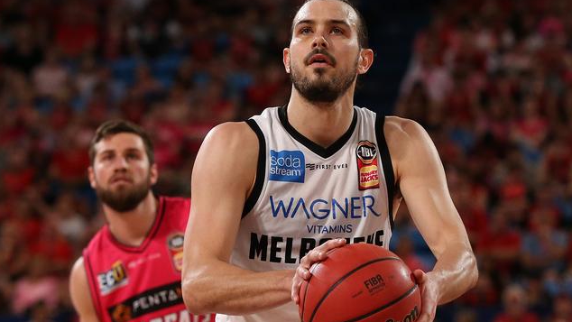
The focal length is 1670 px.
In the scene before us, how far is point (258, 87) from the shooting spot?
904 inches

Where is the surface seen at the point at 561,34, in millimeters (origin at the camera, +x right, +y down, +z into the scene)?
(3668, -1681, 22259)

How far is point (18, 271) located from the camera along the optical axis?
18.6 metres

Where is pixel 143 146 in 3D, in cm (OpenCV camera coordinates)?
(-85, -9, 995)

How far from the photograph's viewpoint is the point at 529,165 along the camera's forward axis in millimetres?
19183

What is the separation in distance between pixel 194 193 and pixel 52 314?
10.5 metres

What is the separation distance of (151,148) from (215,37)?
15.9m

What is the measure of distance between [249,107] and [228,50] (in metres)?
2.64

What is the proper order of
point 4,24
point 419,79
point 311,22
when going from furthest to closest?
1. point 4,24
2. point 419,79
3. point 311,22

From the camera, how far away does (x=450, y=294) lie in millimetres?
6128

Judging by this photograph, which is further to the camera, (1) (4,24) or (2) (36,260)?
(1) (4,24)

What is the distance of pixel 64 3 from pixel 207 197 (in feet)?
70.0

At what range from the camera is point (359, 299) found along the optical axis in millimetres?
5437

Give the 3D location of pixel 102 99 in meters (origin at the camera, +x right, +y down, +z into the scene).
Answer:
(-2.53, -0.85, 23.08)

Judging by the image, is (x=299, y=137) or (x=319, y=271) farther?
(x=299, y=137)

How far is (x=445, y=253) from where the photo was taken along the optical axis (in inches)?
253

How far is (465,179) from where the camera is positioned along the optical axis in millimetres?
18809

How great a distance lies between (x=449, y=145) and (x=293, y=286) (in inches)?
561

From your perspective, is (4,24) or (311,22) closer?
(311,22)

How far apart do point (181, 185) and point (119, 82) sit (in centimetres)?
487

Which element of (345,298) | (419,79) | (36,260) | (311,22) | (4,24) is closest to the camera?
(345,298)

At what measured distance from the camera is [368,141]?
282 inches

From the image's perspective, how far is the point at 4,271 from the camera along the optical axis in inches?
735
